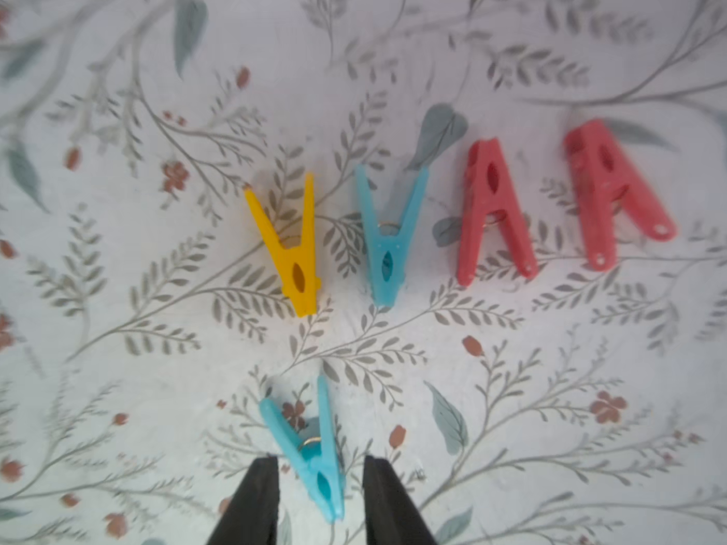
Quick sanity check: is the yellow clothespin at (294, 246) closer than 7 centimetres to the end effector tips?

no

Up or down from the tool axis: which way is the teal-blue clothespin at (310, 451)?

down

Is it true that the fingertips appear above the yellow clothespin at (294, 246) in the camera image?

no

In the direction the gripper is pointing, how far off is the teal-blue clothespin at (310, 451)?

4.4 centimetres

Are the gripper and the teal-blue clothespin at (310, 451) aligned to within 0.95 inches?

no

